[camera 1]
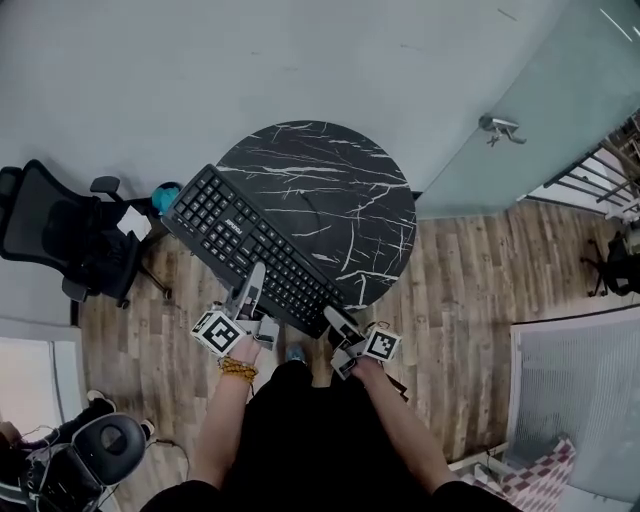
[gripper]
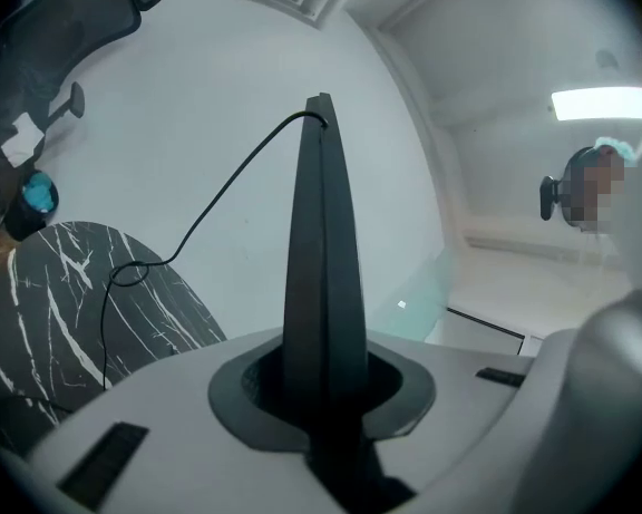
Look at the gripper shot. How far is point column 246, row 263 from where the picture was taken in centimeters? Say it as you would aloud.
Seventy-three centimetres.
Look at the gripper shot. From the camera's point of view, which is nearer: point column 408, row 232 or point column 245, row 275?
Point column 245, row 275.
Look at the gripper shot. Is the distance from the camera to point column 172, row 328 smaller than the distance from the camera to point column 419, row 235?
Yes.
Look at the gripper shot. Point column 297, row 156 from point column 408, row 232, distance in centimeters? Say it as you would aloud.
Ninety-four centimetres.
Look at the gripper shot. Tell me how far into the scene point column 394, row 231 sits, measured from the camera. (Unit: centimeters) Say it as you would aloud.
One hundred nine centimetres.
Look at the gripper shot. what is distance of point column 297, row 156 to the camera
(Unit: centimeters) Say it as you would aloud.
Seventy-two centimetres.
